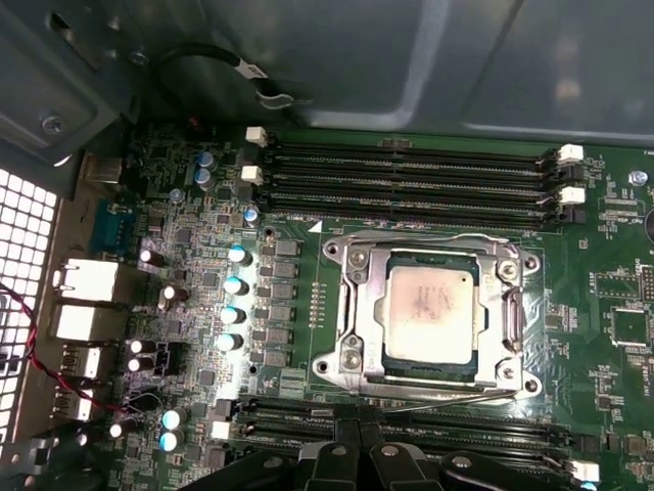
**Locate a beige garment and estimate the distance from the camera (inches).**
No beige garment in view, so I can't say.

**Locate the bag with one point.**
This photo doesn't show any bag.

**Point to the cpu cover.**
(373, 308)

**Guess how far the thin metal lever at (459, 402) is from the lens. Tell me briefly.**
I'd say 7.0 inches.

